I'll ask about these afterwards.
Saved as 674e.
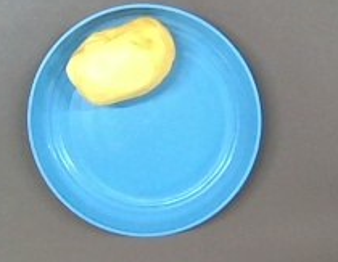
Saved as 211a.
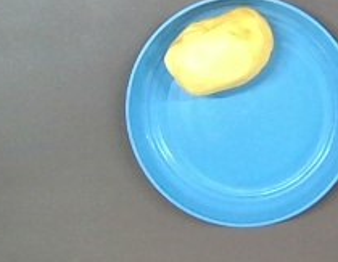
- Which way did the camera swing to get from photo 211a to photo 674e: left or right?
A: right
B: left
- A
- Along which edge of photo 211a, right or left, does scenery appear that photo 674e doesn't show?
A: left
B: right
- A
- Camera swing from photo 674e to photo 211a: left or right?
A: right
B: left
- B
